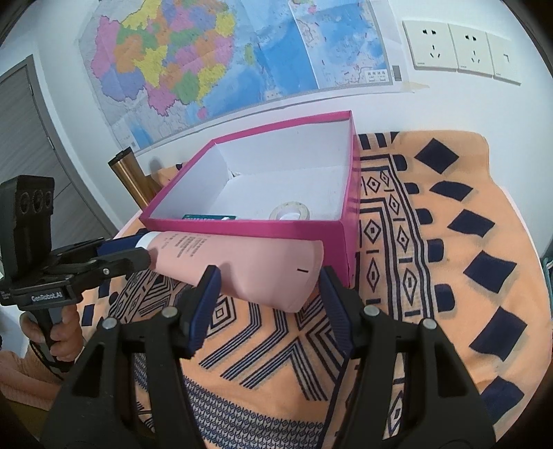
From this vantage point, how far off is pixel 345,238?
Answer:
15.5 cm.
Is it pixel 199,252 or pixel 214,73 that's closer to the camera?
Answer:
Pixel 199,252.
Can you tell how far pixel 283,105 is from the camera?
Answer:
36.1 cm.
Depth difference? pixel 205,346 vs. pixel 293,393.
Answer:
6.4 cm.
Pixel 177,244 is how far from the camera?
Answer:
16.4 cm.
